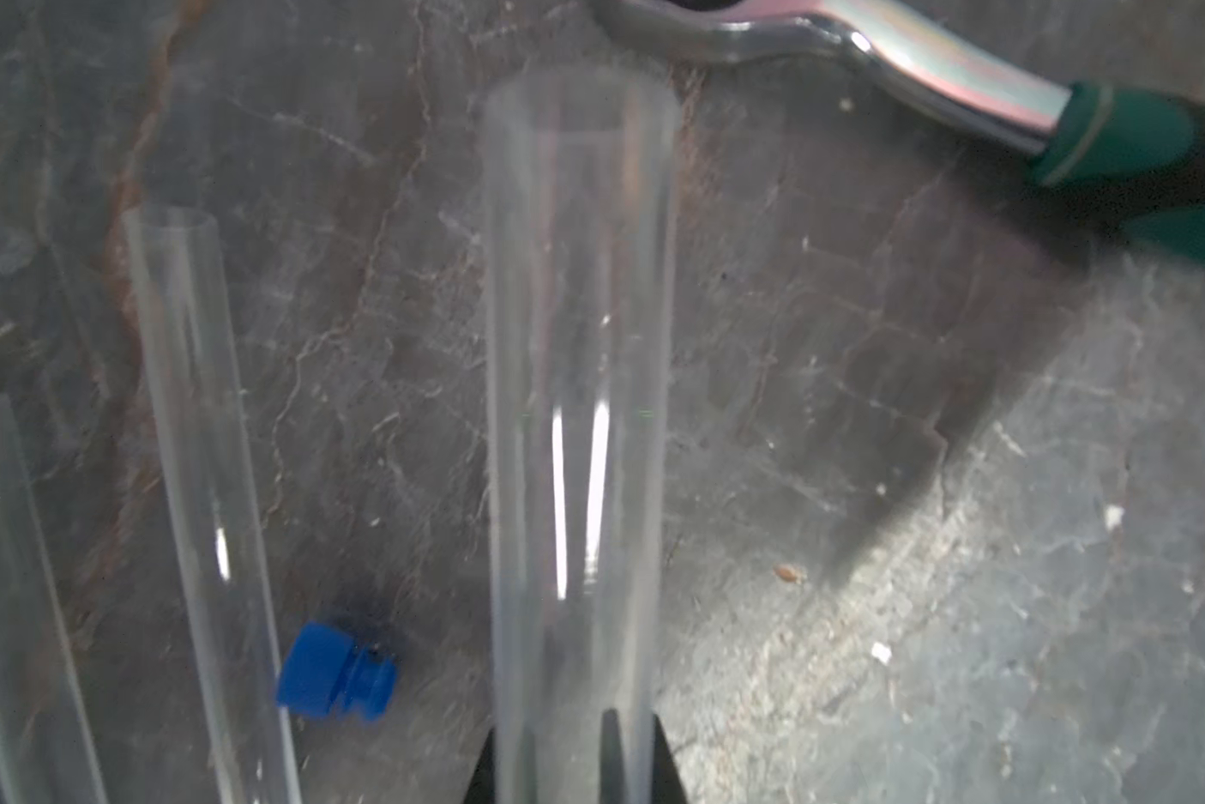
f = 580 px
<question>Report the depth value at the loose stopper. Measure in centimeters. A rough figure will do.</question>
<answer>11 centimeters.</answer>
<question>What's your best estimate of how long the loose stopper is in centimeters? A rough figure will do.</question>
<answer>2 centimeters.</answer>
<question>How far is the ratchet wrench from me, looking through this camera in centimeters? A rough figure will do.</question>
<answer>10 centimeters.</answer>
